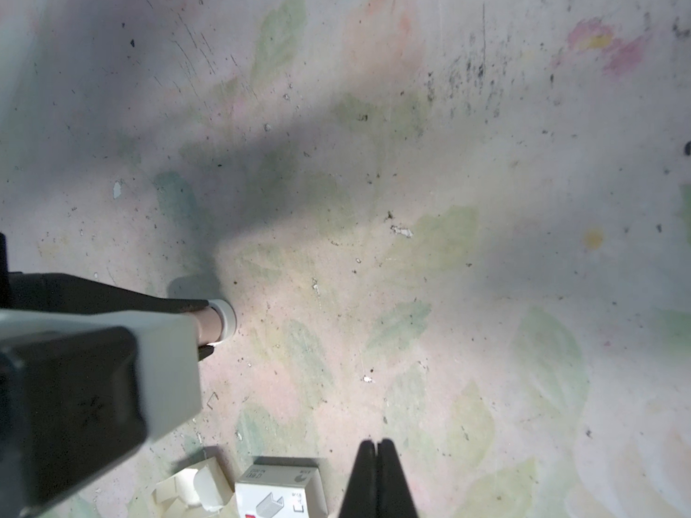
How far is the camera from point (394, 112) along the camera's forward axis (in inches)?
6.13

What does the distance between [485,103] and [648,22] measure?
59 mm

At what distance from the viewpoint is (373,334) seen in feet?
0.550

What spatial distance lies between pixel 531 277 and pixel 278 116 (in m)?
0.156

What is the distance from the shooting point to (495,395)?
14.0 centimetres

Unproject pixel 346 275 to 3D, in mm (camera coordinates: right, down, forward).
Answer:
(2, 9, 173)

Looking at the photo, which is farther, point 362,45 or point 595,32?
point 362,45

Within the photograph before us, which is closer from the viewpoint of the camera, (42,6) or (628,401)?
(628,401)

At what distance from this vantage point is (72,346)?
7.2 centimetres

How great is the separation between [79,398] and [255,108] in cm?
16.6

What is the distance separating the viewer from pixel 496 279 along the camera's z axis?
0.452 ft

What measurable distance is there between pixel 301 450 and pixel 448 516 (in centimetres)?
9.1

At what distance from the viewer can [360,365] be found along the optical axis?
0.172 m

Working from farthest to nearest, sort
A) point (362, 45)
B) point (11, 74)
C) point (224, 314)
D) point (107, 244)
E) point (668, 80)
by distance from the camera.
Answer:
point (11, 74) → point (107, 244) → point (224, 314) → point (362, 45) → point (668, 80)

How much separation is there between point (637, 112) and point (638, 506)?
5.92 inches

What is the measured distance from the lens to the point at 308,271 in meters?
0.184

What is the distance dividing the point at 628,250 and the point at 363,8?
158 millimetres

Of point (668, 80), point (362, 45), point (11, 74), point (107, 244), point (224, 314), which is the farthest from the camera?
point (11, 74)

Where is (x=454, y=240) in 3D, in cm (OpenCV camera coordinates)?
(5.3, -0.8, 14.6)

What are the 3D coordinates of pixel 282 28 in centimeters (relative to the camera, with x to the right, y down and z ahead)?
(-3.3, -11.8, 18.2)

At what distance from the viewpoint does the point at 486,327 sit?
141mm

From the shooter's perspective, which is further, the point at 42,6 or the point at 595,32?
the point at 42,6

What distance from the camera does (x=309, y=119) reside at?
17.8cm
